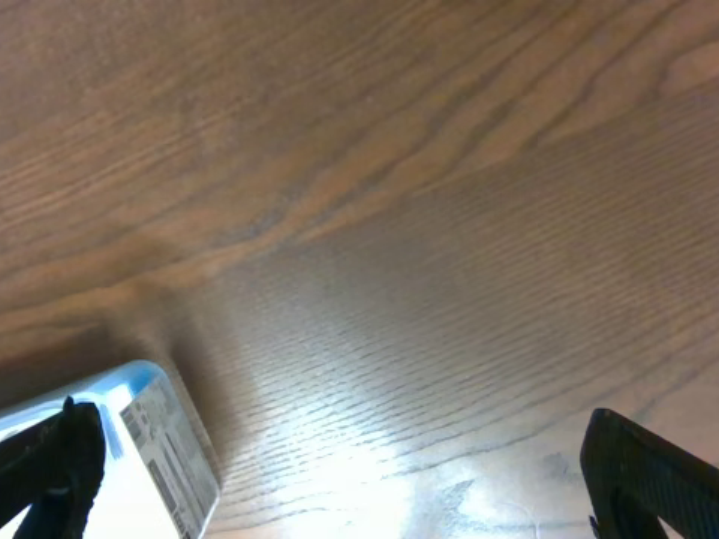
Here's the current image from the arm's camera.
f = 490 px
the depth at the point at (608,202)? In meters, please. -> 0.281
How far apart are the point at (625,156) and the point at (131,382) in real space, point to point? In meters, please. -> 0.306
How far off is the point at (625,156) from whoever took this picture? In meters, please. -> 0.276
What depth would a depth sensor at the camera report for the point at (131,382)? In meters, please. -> 0.269
